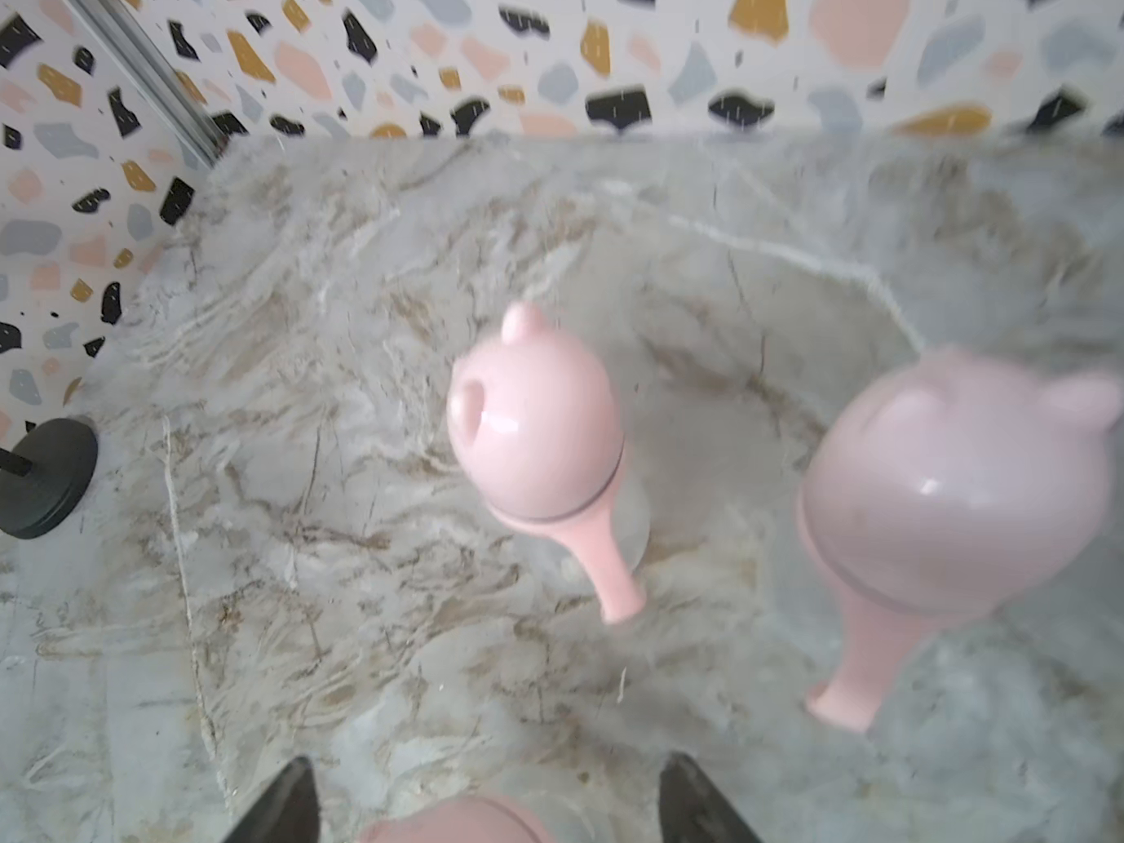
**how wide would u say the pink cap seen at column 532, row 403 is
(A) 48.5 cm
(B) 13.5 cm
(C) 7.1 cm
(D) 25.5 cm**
(C)

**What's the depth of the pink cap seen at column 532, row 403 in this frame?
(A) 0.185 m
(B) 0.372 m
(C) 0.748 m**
(A)

